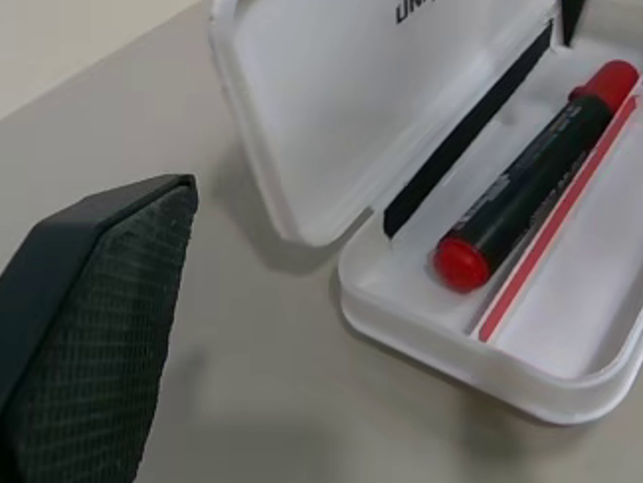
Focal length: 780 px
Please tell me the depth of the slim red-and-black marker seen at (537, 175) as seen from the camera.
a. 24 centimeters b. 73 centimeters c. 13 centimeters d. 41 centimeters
a
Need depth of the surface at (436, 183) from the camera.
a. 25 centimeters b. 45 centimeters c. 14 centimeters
a
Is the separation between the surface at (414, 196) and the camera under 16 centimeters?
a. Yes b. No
b
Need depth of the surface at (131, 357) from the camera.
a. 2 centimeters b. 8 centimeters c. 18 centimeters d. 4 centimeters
b
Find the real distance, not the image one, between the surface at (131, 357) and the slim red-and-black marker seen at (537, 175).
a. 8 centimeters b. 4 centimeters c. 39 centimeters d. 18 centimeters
d
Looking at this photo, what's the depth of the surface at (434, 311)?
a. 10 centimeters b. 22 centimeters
b
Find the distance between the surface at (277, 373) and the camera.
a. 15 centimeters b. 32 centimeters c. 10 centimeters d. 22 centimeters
d
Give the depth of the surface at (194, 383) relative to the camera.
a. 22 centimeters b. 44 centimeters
a
